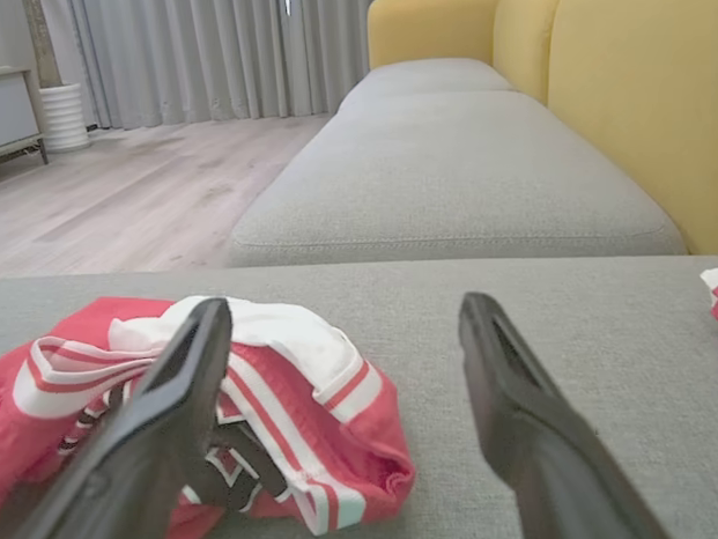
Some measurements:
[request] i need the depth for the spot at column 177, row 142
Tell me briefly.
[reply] It's 3.19 metres away.
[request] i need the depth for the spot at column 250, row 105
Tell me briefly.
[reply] It's 3.79 metres away.
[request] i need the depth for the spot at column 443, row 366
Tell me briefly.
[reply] It's 0.32 metres away.
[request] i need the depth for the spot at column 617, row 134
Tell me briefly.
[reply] It's 0.94 metres away.
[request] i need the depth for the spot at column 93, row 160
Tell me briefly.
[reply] It's 2.94 metres away.
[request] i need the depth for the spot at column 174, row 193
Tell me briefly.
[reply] It's 2.19 metres away.
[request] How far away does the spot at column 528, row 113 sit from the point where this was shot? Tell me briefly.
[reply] Roughly 1.17 metres from the viewpoint.
